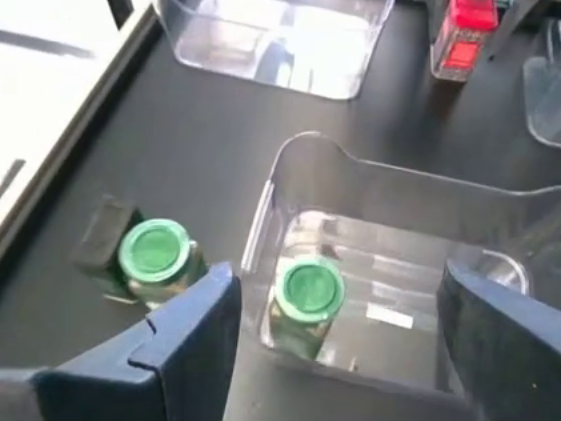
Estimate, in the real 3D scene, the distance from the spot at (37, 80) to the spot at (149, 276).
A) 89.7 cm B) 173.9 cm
B
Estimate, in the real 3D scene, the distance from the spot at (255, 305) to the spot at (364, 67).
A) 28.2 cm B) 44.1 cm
A
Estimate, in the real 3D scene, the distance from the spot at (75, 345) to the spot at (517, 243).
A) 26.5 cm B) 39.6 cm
B
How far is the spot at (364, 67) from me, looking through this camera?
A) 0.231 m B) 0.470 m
B
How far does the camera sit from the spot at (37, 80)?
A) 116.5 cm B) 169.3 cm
B
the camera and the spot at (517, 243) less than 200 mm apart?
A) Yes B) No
B
